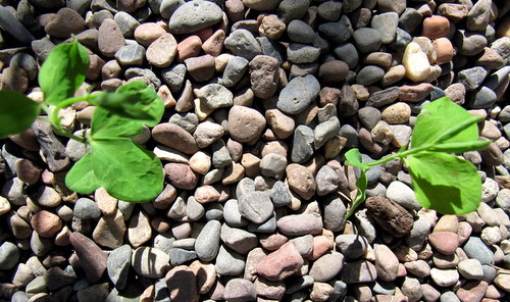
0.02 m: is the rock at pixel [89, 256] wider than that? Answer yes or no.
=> no
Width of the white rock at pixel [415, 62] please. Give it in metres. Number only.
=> 0.011
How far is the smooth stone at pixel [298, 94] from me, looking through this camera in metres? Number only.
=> 0.195
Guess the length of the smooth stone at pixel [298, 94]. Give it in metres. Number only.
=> 0.020
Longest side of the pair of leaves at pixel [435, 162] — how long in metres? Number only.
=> 0.054
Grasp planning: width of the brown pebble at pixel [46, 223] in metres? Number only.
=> 0.010
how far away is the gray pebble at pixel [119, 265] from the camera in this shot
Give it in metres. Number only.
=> 0.188
